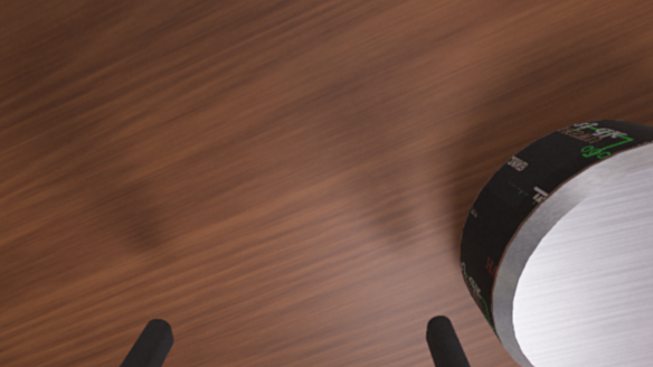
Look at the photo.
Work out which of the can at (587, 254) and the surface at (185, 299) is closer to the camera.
the can at (587, 254)
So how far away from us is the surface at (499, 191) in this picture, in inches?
approximately 4.5 in
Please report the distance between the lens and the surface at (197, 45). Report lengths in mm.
approximately 109 mm
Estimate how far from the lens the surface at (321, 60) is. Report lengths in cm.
approximately 11.1 cm
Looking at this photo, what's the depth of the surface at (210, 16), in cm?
approximately 10.6 cm
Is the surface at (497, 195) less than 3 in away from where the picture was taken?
no
